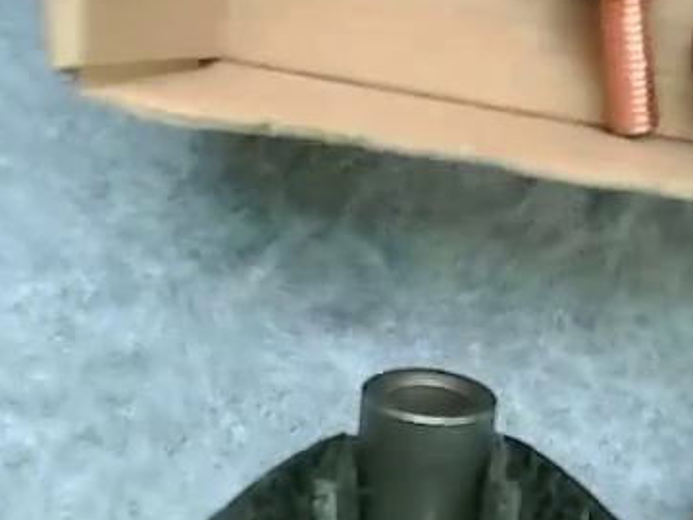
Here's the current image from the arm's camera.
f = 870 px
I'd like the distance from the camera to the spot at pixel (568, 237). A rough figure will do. 0.17m
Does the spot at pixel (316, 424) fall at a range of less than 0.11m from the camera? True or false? false
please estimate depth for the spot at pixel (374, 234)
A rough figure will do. 0.17m
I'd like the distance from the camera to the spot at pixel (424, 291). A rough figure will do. 0.18m
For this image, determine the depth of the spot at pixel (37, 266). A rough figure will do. 0.19m
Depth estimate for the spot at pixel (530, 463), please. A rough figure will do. 0.12m
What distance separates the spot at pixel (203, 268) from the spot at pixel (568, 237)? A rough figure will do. 0.07m
